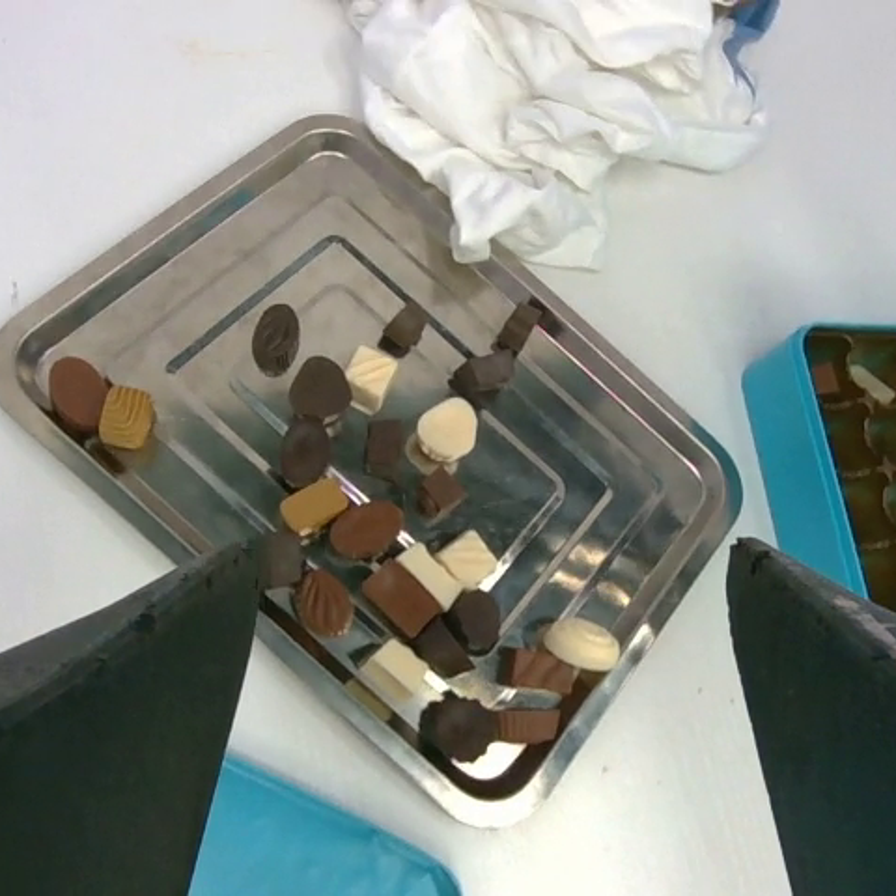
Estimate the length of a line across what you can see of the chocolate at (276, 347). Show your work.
Real size ~ 3.8 cm
Opposite edges: (276, 305), (276, 376)
Size in the image = 376 - 305 = 71 px
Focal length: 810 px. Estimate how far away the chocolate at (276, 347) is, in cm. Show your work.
Depth = focal length * real size / size in the image = 810 * 3.8 / 71 = 43.4 cm
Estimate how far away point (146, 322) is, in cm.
41.8
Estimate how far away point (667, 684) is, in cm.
43.9
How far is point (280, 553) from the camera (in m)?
0.38
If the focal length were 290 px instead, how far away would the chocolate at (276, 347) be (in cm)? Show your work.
Depth = focal length * real size / size in the image = 290 * 3.8 / 71 = 15.5 cm
